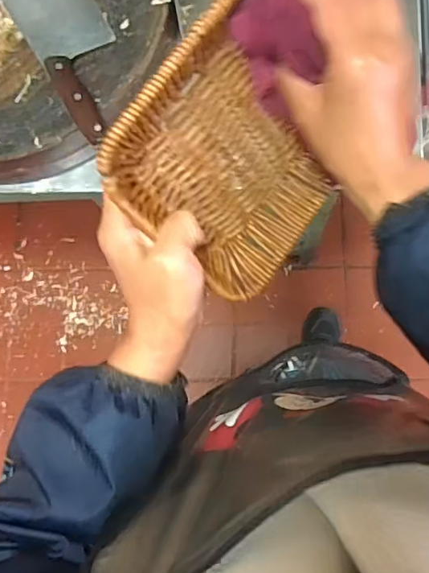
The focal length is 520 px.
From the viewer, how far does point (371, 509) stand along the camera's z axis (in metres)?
0.20

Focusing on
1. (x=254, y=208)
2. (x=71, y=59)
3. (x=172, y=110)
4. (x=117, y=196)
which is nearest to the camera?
(x=117, y=196)

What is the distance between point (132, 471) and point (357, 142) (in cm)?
23.8

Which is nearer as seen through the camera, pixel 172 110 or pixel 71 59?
pixel 172 110

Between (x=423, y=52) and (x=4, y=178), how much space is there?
96.2cm

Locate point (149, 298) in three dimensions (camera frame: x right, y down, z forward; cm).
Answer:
(-3.6, 0.7, 30.9)

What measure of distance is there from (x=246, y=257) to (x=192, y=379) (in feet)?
3.33

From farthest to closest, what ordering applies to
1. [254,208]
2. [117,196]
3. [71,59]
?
[71,59] → [254,208] → [117,196]

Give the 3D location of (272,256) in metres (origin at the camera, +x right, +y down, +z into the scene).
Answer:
(0.043, -0.021, 0.372)

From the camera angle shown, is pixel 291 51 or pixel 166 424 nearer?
pixel 291 51

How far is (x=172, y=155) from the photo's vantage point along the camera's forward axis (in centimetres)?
32.9

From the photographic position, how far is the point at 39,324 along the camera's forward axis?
149.3 cm

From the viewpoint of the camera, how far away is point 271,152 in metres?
0.37

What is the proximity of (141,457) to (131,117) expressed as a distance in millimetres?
197

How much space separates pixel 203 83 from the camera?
0.33m

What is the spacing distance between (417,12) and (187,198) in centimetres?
98.6

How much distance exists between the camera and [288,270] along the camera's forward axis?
138.5 cm

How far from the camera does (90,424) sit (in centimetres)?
31.3

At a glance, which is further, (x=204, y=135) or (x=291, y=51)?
(x=204, y=135)

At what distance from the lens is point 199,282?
12.23 inches

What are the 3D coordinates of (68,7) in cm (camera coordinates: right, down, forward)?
(-16.4, -32.1, 63.2)

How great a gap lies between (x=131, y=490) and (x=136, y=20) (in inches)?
20.89

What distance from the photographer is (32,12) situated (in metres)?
0.63
